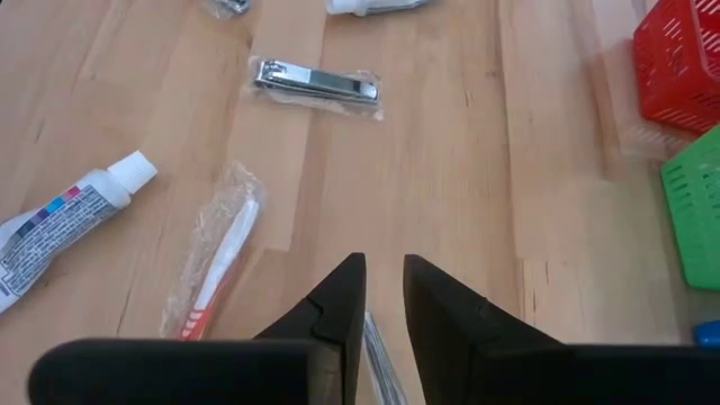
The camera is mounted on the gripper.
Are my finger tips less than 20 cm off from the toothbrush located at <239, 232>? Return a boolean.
True

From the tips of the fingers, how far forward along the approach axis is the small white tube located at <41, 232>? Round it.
0.06 m

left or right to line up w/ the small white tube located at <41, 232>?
Left

